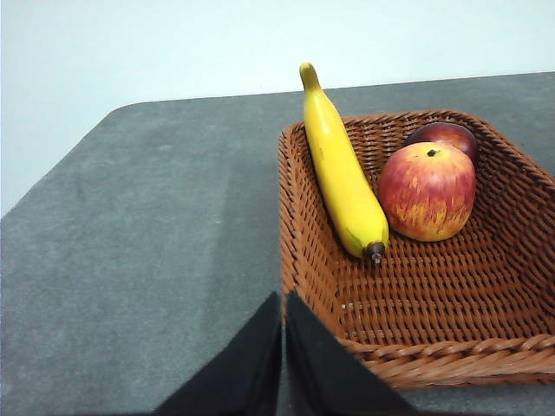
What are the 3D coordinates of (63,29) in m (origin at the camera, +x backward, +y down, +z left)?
(-0.629, -0.286, 0.351)

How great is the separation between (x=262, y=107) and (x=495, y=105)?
0.351 m

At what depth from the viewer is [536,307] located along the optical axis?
25.1 centimetres

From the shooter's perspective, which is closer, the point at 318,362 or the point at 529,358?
the point at 318,362

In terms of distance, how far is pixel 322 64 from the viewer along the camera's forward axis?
0.677 meters

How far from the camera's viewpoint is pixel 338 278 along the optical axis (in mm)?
281

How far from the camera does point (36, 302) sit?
29.1 centimetres

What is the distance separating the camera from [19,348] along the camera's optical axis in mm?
256

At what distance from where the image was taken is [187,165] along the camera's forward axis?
1.540ft

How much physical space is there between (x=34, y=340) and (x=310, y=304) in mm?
191

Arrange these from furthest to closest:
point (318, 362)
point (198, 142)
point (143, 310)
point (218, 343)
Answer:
point (198, 142), point (143, 310), point (218, 343), point (318, 362)

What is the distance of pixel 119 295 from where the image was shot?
292 mm

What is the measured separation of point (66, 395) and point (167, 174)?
0.269m

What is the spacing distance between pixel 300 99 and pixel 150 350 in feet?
1.666

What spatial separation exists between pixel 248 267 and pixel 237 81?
461 millimetres

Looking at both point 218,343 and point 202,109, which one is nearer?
point 218,343

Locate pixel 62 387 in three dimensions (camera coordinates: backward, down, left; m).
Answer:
(-0.231, 0.105, 0.129)

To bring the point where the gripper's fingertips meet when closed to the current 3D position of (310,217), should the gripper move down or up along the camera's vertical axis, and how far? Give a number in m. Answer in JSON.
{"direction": "up", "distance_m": 0.023}

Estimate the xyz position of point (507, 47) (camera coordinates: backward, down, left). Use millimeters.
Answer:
(-685, -280, -388)

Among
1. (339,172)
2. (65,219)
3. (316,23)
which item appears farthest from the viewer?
(316,23)

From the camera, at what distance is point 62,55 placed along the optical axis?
0.649 meters

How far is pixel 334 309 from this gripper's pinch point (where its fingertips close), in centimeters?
13.7

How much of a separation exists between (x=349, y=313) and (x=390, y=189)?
9.9 centimetres

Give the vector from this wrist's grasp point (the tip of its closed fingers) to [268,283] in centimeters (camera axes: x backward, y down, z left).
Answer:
(-17.0, 2.7, 1.3)

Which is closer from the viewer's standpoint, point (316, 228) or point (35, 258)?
point (316, 228)

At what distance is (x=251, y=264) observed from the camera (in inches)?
12.30

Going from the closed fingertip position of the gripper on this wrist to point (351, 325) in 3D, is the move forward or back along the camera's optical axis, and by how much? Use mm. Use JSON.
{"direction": "forward", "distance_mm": 126}
